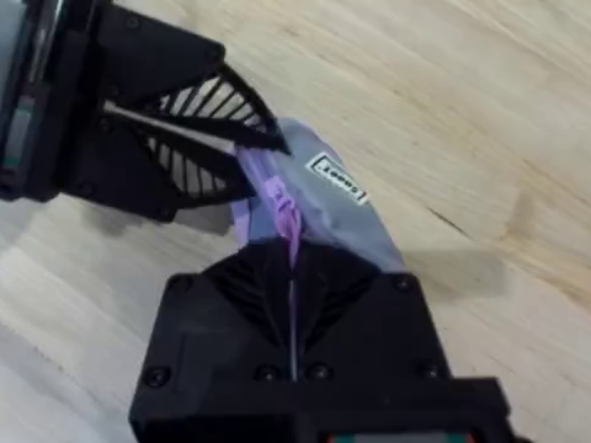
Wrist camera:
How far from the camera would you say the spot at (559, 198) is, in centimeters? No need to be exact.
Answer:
around 31 centimeters
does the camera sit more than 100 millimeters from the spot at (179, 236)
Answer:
yes
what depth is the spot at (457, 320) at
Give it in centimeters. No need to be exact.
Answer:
around 30 centimeters
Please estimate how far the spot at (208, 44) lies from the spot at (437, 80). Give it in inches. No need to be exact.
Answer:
around 7 inches
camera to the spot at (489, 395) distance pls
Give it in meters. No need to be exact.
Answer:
around 0.10 meters
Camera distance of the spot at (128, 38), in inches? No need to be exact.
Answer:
around 7 inches
